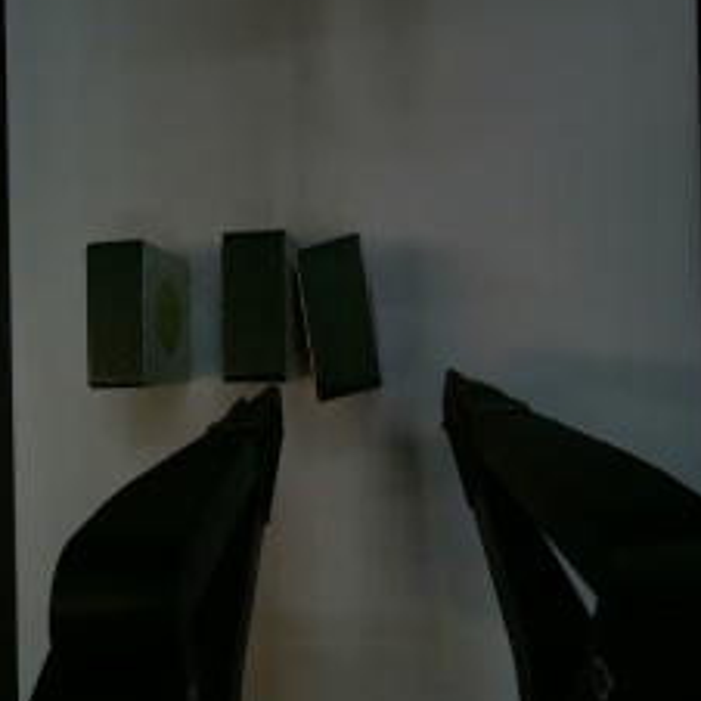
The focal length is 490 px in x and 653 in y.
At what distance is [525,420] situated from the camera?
0.109 m

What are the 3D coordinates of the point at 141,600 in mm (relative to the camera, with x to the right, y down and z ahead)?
(-30, 27, 69)

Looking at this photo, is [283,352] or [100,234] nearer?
[283,352]

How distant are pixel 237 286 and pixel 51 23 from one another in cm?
12.8

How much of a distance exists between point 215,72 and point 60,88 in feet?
0.215

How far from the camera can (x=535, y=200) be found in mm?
174

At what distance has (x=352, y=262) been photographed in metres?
0.146

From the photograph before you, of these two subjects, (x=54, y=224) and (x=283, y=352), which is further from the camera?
(x=54, y=224)

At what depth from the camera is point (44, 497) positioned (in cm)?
19.1

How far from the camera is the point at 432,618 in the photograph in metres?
0.177

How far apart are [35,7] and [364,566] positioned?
0.212 m

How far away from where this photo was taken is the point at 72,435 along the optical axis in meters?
0.190

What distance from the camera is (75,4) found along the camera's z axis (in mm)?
191

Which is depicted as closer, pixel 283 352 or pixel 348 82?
pixel 283 352

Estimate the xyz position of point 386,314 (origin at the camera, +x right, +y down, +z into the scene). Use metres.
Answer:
(0.013, -0.010, 0.179)

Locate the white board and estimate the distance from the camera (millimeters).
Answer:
(342, 107), 180 millimeters

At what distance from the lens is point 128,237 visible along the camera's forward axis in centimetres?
18.8

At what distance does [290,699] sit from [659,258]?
179 millimetres
